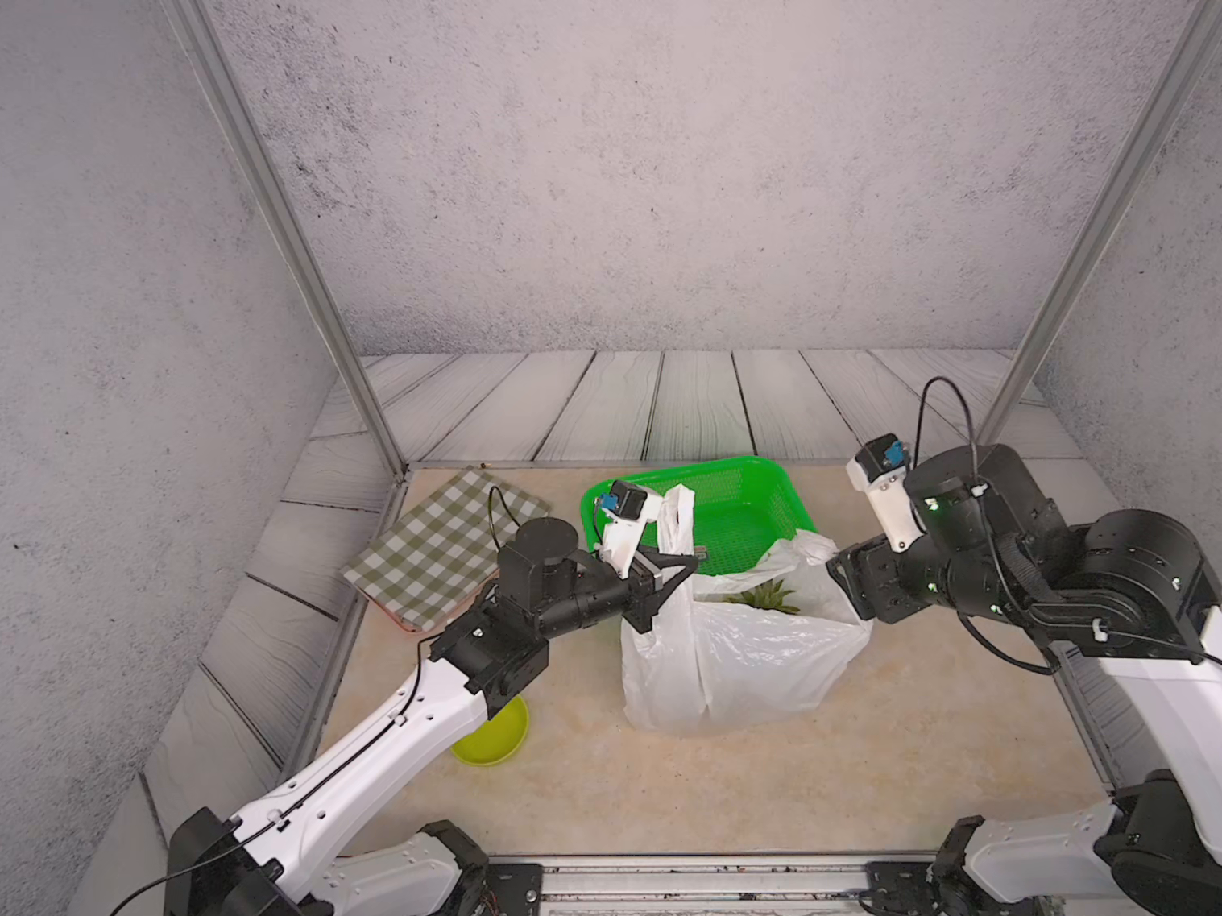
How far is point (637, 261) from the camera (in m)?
0.96
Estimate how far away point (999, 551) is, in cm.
39.6
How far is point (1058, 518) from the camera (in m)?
0.34
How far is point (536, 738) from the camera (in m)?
0.88
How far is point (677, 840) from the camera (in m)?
0.80
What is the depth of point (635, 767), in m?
0.85
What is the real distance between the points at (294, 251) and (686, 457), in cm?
75.5
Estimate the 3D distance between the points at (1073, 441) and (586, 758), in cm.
90.8
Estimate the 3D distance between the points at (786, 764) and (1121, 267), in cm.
86.2
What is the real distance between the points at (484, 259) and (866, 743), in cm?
92.7
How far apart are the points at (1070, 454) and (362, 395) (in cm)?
122.3
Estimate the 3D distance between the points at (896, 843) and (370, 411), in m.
1.10
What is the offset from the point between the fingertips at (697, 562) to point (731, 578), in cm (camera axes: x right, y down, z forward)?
4.4, 2.4, 4.8
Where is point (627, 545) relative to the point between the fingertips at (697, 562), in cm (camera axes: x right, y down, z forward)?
-7.5, -2.4, -7.5
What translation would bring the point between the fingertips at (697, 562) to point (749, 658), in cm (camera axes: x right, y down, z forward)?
6.1, 11.0, 1.1
